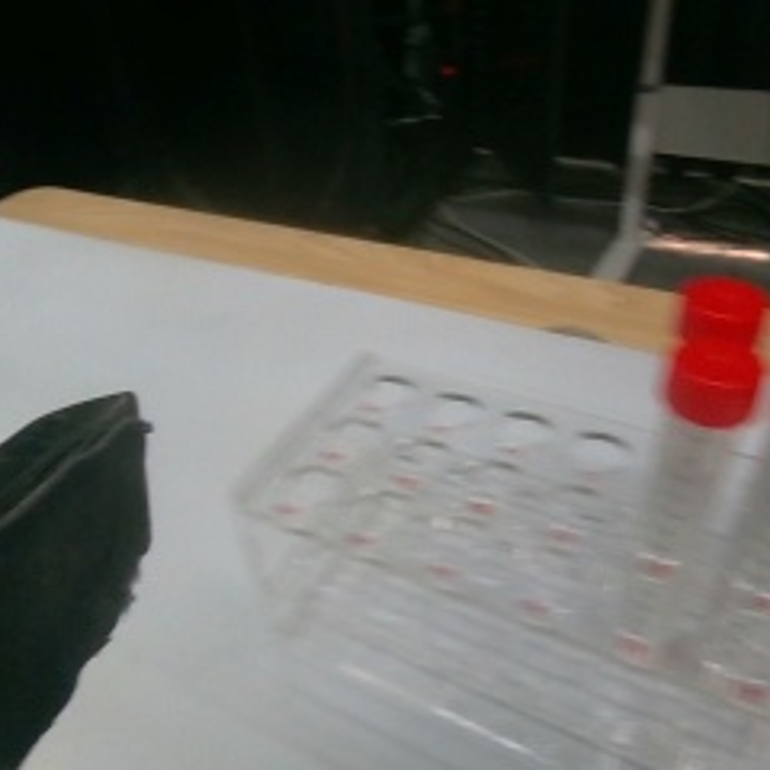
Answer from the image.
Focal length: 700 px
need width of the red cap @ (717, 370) 0.6 inches
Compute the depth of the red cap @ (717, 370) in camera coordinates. 5.6 inches
